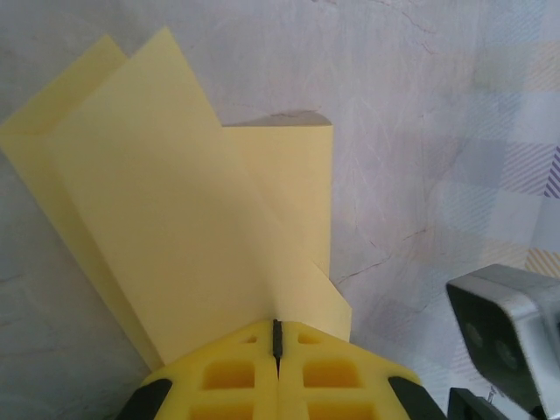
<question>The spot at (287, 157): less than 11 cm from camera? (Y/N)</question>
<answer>Y</answer>
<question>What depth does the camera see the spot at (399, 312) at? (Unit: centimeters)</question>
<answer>16.7 cm</answer>
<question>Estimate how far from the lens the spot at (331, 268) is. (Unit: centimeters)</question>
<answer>11.2 cm</answer>
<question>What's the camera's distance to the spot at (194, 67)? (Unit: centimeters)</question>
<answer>6.3 cm</answer>
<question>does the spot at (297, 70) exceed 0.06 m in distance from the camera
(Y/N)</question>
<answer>Y</answer>
